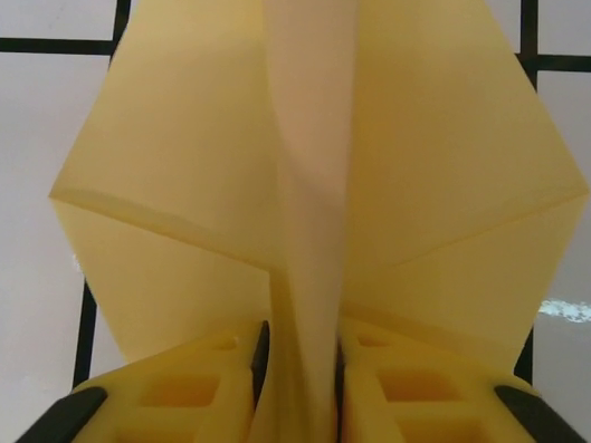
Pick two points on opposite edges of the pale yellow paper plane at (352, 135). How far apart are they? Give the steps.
True size ≈ 10.5 cm
Edge pixels: (86, 275), (510, 53)
Size in the image = √((510 - 86)² + (275 - 53)²) = 479 px
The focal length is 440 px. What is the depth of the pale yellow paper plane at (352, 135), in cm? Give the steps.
Depth = focal length · true size / size in the image = 440 · 10.5 / 479 = 9.6 cm
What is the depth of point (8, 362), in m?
0.106
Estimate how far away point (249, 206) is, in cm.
9.4
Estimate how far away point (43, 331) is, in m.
0.106
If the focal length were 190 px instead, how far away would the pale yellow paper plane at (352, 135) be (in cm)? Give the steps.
Depth = focal length · true size / size in the image = 190 · 10.5 / 479 = 4.2 cm
